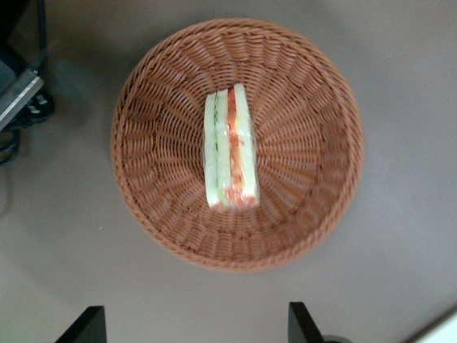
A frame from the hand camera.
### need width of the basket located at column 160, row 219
29.1 centimetres

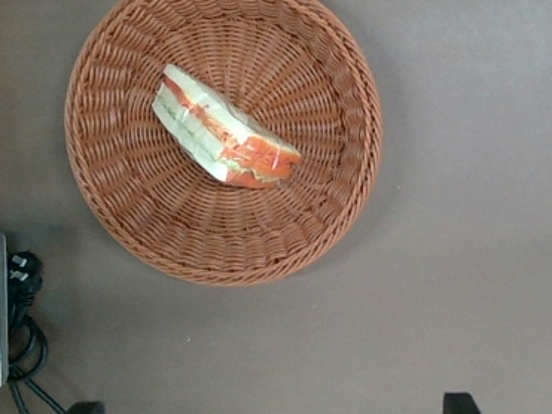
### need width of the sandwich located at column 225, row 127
5.6 centimetres

